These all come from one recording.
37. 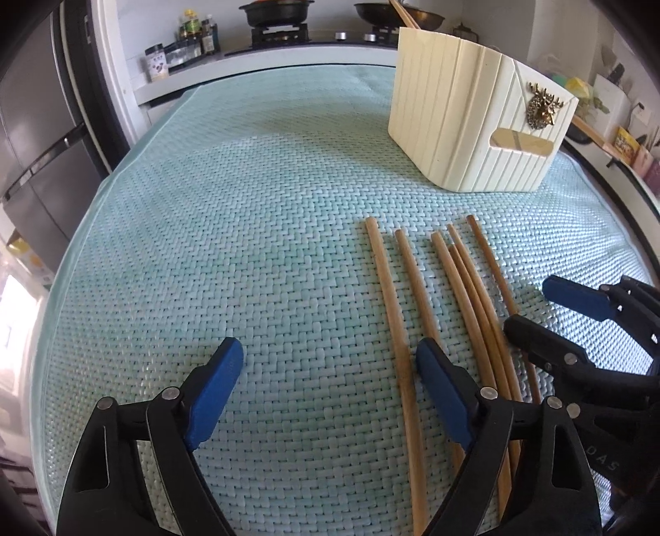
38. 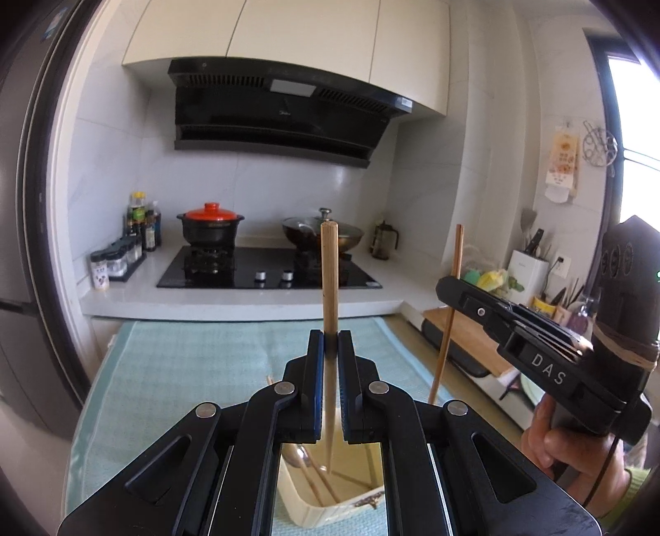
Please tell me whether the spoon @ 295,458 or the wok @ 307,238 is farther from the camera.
wok

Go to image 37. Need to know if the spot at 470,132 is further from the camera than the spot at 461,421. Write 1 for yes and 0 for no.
1

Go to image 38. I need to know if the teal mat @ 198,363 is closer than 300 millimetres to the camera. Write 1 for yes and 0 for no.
0

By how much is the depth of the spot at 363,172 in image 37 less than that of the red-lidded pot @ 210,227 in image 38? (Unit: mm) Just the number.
567

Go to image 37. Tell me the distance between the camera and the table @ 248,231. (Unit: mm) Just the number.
163

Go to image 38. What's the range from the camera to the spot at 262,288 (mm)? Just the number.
753

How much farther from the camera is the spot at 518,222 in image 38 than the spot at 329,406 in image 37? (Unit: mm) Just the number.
698

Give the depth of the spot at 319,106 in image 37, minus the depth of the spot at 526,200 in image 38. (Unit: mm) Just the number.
-485

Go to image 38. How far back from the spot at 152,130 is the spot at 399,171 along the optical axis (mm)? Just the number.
390

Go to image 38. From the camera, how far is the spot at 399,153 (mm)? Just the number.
1187

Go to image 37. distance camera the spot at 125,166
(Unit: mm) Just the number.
238

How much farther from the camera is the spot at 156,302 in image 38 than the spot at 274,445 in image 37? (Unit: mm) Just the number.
473

